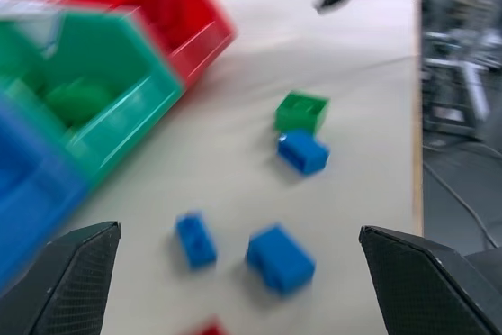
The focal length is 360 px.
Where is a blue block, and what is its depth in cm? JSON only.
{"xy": [282, 262], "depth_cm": 18.0}
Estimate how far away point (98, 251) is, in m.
0.085
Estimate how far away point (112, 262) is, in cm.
9.6
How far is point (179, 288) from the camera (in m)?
0.184
